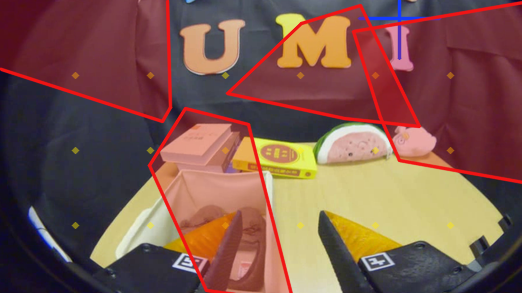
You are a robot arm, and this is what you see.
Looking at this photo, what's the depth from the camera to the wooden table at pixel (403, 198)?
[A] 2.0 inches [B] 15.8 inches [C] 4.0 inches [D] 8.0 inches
[B] 15.8 inches
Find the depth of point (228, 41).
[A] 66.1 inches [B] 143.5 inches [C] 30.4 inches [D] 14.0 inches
[C] 30.4 inches
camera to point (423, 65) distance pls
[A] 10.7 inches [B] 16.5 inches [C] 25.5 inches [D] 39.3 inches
[C] 25.5 inches
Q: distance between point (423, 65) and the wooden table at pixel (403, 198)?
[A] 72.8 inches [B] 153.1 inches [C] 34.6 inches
[C] 34.6 inches
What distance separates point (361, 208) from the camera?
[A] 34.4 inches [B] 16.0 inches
[B] 16.0 inches
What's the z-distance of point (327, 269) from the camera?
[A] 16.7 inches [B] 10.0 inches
[B] 10.0 inches
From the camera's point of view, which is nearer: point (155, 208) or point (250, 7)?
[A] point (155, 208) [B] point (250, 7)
[A] point (155, 208)
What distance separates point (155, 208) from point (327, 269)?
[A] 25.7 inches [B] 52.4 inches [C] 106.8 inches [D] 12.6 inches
[D] 12.6 inches
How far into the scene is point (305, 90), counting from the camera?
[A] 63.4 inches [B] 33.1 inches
[B] 33.1 inches
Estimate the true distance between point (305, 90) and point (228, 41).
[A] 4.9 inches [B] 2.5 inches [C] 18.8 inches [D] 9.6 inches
[C] 18.8 inches
